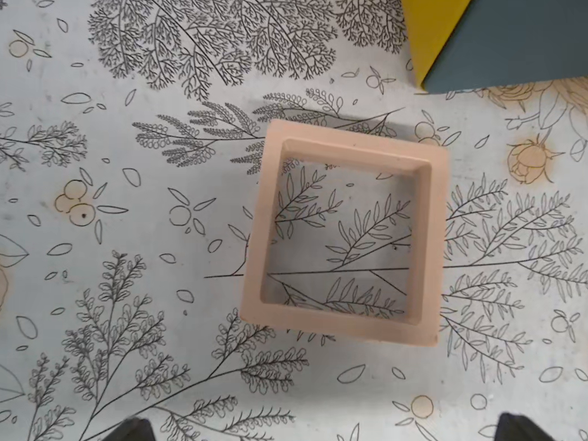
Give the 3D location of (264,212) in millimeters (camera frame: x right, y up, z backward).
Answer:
(-10, 3, -134)

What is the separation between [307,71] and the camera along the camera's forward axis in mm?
164

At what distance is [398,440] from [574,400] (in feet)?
0.24

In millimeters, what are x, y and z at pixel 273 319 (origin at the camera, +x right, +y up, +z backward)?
(-6, -31, -128)

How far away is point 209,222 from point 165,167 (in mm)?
28

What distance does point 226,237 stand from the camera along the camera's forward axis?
152 mm

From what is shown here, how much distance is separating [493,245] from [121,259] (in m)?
0.15

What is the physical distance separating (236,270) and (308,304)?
0.03 meters

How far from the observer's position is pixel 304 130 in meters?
0.14

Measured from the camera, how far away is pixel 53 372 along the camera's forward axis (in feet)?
0.47

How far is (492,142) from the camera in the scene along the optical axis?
16.0cm

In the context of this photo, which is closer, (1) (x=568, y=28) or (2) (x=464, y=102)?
(1) (x=568, y=28)

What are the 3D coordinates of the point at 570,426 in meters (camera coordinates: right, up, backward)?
(0.109, -0.076, -0.140)

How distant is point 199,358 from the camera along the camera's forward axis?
0.475 feet

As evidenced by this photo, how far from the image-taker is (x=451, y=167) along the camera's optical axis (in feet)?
0.52

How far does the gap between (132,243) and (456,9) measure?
0.457ft

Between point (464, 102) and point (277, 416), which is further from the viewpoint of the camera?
point (464, 102)

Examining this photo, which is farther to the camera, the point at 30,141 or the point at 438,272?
the point at 30,141

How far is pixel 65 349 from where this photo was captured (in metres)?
0.14

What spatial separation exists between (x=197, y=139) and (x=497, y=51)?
121 mm

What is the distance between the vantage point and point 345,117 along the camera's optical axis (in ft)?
0.53
